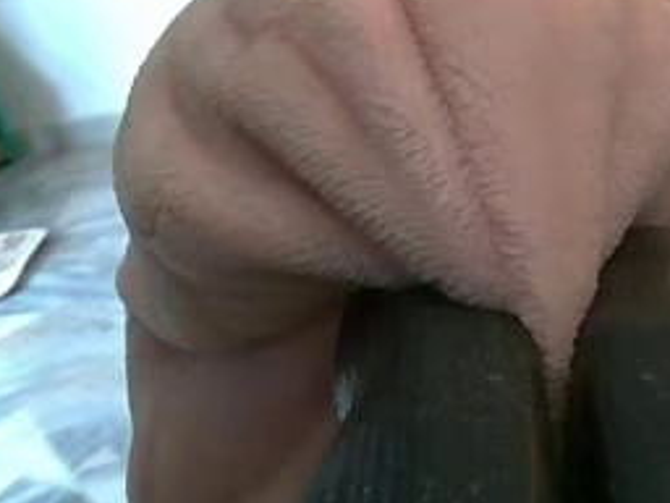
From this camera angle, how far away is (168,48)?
0.310ft

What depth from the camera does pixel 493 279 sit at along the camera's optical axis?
0.240 feet

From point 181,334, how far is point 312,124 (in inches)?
1.50

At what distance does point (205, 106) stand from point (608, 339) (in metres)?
0.04

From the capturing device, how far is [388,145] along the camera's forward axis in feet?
0.25

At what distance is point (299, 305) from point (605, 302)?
0.102 feet

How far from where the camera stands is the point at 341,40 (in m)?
0.08

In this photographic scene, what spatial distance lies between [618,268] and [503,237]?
15mm

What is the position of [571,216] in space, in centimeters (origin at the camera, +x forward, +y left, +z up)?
(7.6, -1.7, 0.3)

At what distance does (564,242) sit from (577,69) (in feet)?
0.05

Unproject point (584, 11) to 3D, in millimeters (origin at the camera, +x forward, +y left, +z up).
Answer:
(83, -20, 19)

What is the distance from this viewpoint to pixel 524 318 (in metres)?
0.07

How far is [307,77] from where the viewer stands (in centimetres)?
8.3

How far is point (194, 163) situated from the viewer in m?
0.09

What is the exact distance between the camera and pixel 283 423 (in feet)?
0.37

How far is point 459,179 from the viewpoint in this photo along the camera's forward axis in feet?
0.25

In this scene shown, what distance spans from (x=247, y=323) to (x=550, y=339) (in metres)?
0.04

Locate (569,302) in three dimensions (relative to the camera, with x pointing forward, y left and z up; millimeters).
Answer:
(74, -17, -4)
